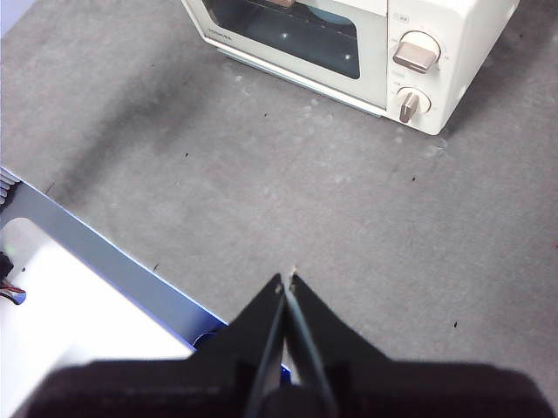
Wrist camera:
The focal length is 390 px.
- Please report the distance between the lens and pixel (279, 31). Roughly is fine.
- Roughly 46 cm from the viewpoint.
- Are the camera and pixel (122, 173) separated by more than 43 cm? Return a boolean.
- true
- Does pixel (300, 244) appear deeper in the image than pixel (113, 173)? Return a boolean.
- false
